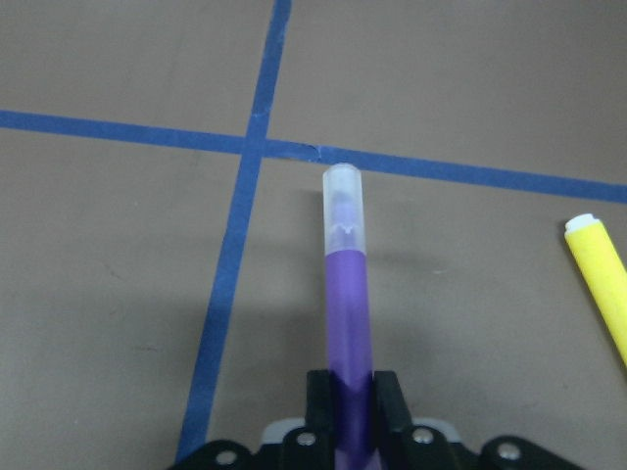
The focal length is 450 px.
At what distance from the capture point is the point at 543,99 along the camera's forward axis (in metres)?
0.23

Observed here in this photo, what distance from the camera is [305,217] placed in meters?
0.21

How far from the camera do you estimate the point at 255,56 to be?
0.792 ft

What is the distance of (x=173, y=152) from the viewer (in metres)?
0.22

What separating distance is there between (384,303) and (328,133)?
8.8 centimetres

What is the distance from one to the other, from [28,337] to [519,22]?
0.953ft

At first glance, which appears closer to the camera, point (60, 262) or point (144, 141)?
point (60, 262)

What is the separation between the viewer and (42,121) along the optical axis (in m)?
0.23

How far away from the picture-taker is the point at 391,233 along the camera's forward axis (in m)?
0.21

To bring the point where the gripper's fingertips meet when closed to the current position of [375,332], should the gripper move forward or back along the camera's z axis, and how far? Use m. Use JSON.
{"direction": "forward", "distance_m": 0.032}

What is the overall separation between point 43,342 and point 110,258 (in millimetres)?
43

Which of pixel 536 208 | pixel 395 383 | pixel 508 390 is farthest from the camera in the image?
pixel 536 208

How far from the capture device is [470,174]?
0.22 m

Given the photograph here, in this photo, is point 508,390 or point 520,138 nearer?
point 508,390

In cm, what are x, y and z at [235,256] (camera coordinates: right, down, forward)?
(-3.6, 0.9, 20.3)

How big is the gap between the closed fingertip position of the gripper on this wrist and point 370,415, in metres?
0.03

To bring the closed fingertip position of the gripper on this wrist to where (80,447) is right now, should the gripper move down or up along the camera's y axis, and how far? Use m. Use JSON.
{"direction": "down", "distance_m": 0.025}

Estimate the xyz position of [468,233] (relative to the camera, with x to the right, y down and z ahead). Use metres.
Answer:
(0.070, -0.002, 0.208)

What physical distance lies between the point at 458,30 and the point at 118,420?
253 millimetres

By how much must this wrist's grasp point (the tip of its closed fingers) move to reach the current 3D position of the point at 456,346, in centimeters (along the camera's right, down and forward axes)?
(4.6, -1.1, 3.1)

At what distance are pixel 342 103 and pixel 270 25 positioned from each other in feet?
0.21

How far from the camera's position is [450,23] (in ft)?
0.82

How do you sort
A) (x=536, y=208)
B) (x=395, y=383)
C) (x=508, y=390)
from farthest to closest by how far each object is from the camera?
(x=536, y=208) > (x=508, y=390) > (x=395, y=383)

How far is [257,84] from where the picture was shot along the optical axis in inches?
9.25

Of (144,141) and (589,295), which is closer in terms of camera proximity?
(589,295)

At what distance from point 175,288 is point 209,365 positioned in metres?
0.04

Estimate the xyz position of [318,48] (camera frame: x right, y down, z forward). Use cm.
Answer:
(0.1, -10.1, 24.4)
